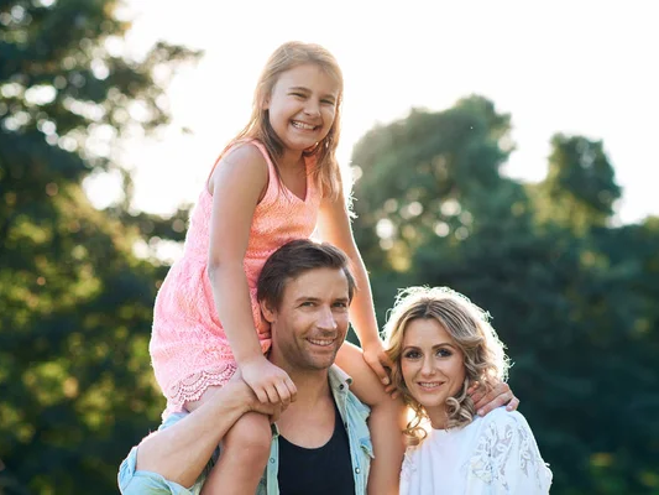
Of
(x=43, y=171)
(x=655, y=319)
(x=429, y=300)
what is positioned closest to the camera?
(x=429, y=300)

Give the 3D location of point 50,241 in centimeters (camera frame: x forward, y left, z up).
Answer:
(1726, 485, 10)

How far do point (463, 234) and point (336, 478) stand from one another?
18.4 meters

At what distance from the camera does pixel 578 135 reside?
32.0 m

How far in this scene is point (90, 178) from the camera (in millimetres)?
17472

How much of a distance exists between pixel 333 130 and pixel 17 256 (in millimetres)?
14463

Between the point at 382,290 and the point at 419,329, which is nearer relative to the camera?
the point at 419,329

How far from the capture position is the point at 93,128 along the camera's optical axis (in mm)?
18333

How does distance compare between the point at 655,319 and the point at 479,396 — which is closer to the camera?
the point at 479,396

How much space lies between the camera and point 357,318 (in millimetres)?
4218

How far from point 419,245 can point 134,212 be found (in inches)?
264

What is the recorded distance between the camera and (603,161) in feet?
105

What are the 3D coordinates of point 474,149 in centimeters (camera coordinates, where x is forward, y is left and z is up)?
(2578, -377, 256)

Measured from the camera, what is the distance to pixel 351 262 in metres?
4.14

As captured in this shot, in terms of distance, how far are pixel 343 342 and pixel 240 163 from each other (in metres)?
0.85

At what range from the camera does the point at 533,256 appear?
70.6ft

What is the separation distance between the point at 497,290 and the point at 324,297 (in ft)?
58.6

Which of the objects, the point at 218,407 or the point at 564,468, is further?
the point at 564,468

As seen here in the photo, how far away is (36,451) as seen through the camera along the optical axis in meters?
16.9

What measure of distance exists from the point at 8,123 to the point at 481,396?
49.5 feet

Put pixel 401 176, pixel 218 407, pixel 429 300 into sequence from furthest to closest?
1. pixel 401 176
2. pixel 429 300
3. pixel 218 407

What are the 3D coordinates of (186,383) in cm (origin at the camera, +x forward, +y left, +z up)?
(364, 53, -50)

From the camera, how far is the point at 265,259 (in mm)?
3822
